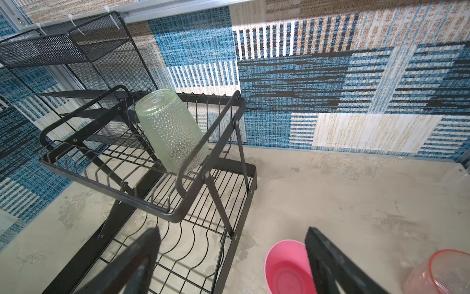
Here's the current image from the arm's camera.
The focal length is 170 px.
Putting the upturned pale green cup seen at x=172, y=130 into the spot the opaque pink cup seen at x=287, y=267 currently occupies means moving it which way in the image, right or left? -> right
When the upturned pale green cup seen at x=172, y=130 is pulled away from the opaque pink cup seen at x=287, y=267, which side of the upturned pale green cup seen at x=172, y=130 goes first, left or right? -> left
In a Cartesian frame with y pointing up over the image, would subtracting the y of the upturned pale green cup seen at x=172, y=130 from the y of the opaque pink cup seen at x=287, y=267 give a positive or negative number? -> negative
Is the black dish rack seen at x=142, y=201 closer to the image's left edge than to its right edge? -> yes
